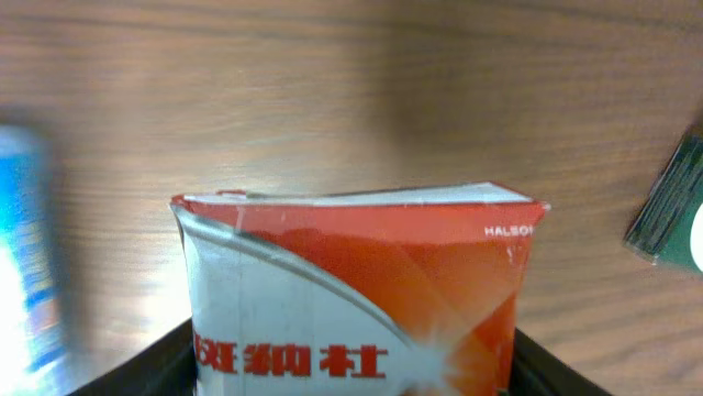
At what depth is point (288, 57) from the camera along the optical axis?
0.588 feet

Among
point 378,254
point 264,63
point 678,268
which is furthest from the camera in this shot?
point 678,268

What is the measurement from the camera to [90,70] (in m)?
0.18

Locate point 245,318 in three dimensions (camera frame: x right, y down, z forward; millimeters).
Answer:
(-18, 21, 61)

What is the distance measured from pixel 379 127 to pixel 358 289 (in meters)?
0.14

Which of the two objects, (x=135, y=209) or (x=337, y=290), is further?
(x=135, y=209)

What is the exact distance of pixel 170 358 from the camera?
6.3 centimetres

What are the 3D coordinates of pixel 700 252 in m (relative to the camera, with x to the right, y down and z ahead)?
(0.170, 0.027, 0.171)

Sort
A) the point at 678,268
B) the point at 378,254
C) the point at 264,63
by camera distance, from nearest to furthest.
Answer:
the point at 378,254
the point at 264,63
the point at 678,268

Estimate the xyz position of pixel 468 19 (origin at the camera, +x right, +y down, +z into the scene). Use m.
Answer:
(0.058, -0.086, 0.172)

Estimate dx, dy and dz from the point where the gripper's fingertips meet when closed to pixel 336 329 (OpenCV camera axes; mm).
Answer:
(-2, -12, -34)

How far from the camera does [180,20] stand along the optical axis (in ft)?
0.58

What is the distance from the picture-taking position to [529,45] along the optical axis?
0.570ft

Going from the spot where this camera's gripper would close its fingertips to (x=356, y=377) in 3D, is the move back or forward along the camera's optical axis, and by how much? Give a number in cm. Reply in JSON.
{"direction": "back", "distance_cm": 3.4}

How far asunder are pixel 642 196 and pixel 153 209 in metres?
0.27

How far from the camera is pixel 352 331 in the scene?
61 millimetres

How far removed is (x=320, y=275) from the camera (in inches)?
2.37

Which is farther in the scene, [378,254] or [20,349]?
[20,349]

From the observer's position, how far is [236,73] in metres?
0.18

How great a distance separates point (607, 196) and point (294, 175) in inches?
6.72

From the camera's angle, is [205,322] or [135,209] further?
[135,209]

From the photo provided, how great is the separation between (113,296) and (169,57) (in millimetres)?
149

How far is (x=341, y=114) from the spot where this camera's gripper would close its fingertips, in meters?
0.12

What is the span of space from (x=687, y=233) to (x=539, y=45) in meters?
0.11

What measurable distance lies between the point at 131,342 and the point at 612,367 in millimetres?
306

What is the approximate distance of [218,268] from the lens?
0.06m

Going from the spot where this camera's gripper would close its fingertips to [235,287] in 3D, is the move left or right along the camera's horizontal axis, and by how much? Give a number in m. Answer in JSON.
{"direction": "left", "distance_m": 0.019}
